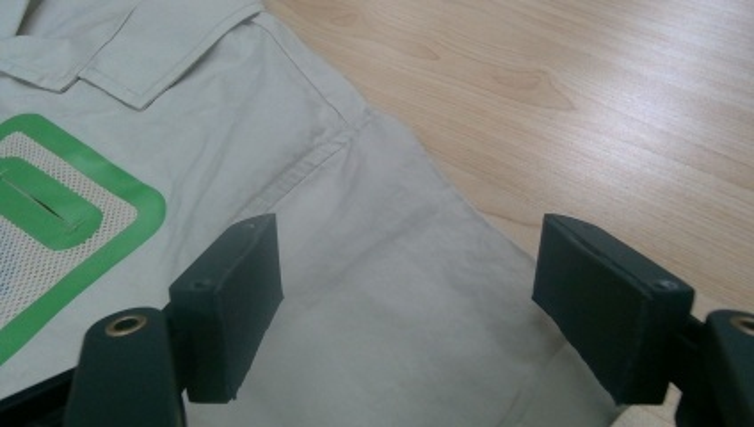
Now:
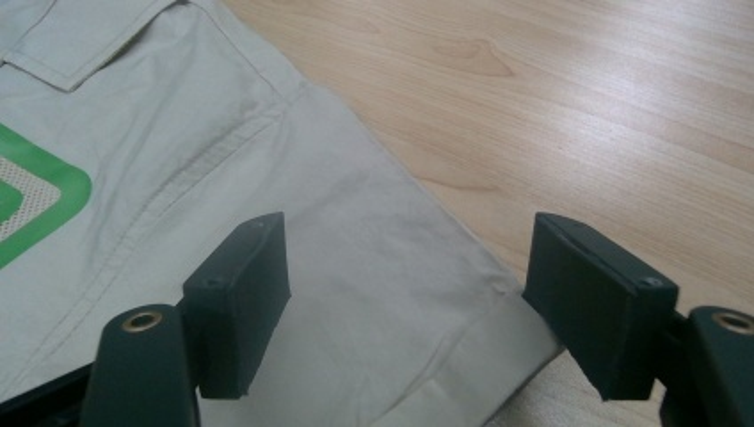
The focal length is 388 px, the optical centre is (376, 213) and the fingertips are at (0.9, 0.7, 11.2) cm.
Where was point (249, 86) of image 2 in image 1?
[316, 111]
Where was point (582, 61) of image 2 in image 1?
[635, 93]
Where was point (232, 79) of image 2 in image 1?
[299, 103]
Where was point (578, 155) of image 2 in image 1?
[631, 190]
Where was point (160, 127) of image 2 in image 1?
[235, 151]
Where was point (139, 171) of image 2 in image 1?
[215, 195]
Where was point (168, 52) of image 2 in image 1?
[234, 73]
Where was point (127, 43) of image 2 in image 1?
[194, 62]
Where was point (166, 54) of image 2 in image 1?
[233, 75]
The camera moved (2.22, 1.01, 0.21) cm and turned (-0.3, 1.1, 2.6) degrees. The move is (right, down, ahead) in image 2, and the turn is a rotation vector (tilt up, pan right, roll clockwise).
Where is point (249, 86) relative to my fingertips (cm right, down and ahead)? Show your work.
Same point in image 1: (316, 111)
Lens distortion: small
Corrected for the turn = (316, 111) rotated by (0.3, -1.1, -2.6) degrees = (304, 111)
Parallax in x = 304 - 249 = 55 px
Pixels from centre = 304 - 376 = -72 px
Depth = (focal length * move right - pixels from centre * move ahead) / parallax = (388 * 2.22 - (-72) * 0.21) / 55 = (861.36 - (-15.12)) / 55 = 876.48 / 55 = 15.9 cm
Right of the camera = (x - centre x) * depth / focal length = (249 - 376) * 15.9 / 388 = -5.2 cm
Down from the camera = (y - centre y) * depth / focal length = (86 - 213) * 15.9 / 388 = -5.2 cm
Offset = (right, down, depth) - fingertips = (-5.2, -5.2, 15.9) - (0.9, 0.7, 11.2) = (-6.1, -5.9, 4.7) cm
Between the fingers? no
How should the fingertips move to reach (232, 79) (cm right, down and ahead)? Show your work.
Same point in image 1: (299, 103)
Lens distortion: small
Corrected for the turn = (299, 103) rotated by (0.3, -1.1, -2.6) degrees = (286, 104)
Parallax in x = 286 - 232 = 54 px
Pixels from centre = 286 - 376 = -90 px
Depth = (focal length * move right - pixels from centre * move ahead) / parallax = (388 * 2.22 - (-90) * 0.21) / 54 = (861.36 - (-18.9)) / 54 = 880.26 / 54 = 16.3 cm
Right of the camera = (x - centre x) * depth / focal length = (232 - 376) * 16.3 / 388 = -6.0 cm
Down from the camera = (y - centre y) * depth / focal length = (79 - 213) * 16.3 / 388 = -5.6 cm
Offset = (right, down, depth) - fingertips = (-6.0, -5.6, 16.3) - (0.9, 0.7, 11.2) = (-6.9, -6.3, 5.1) cm
Between the fingers? no
